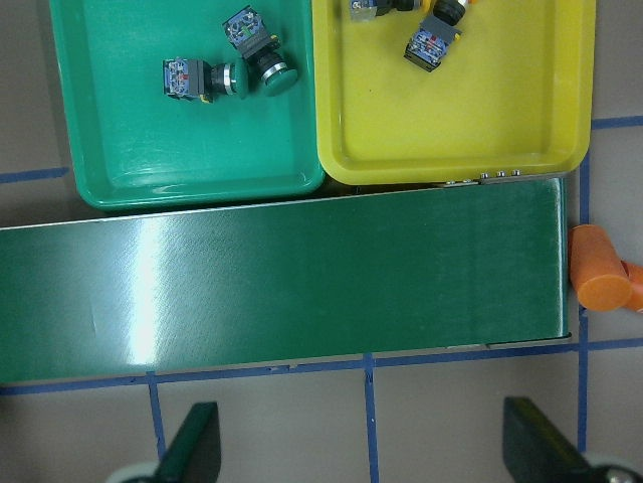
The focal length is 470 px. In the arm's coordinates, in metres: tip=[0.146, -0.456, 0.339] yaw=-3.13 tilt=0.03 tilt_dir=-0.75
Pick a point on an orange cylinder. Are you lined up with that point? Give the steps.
Orange cylinder: at (601, 284)
Spot straight below the gripper: (343, 276)
Error right in the picture: about 0.235 m
Error up in the picture: about -0.012 m
Picture right, in the arm's axes = (cos(yaw), sin(yaw)) = (cos(-3.13), sin(-3.13)) = (-1.000, -0.012)
Picture up, in the arm's axes = (-sin(yaw), cos(yaw)) = (0.012, -1.000)
Move = error right * picture right + error up * picture up = 0.235 * (-1.000, -0.012) + (-0.012) * (0.012, -1.000) = (-0.235, 0.009) m
Target = tip + move = (0.146, -0.456) + (-0.235, 0.009) = (-0.089, -0.447) m
Length of the move = sqrt((-0.235)^2 + 0.009^2) = 0.235 m
Lined up (within 0.02 m)? 0.235 >= 0.02, so no
